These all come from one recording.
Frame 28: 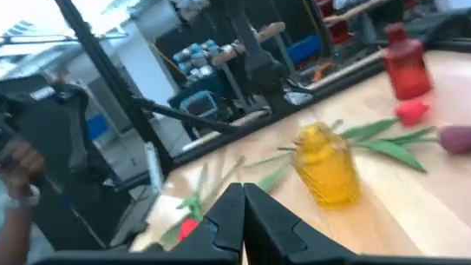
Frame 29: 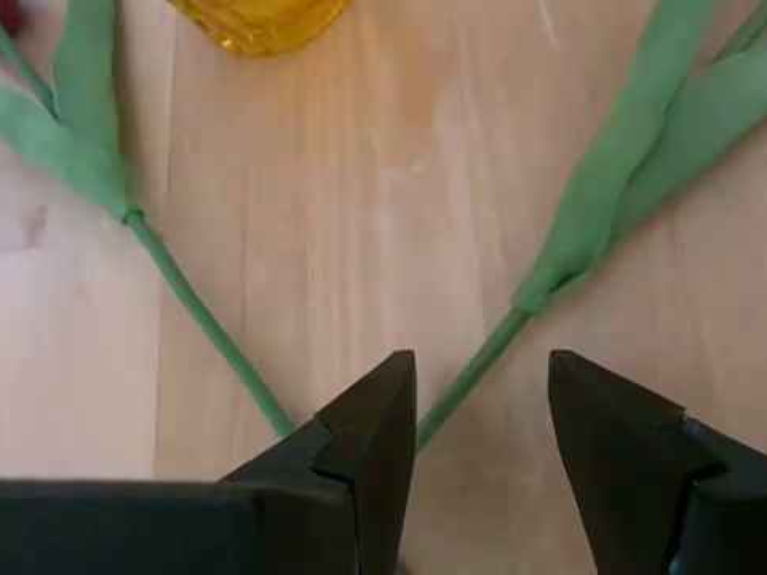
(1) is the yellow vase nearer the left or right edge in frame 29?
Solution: Left.
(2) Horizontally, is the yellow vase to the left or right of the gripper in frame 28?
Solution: Right.
